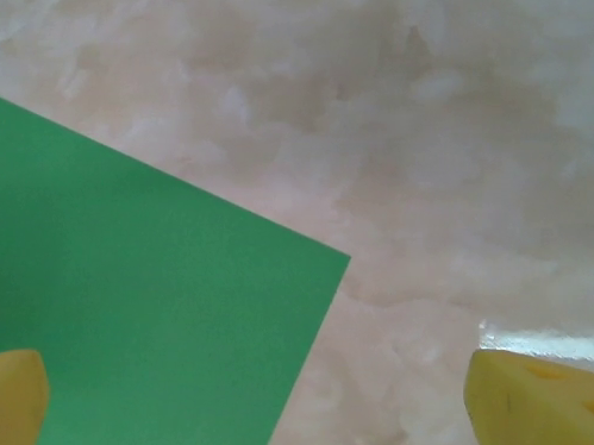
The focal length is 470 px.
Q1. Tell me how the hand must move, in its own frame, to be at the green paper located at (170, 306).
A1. 1.3 inches left, 1.9 inches down, 3.1 inches forward

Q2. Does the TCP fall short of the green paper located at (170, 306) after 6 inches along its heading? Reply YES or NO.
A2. NO

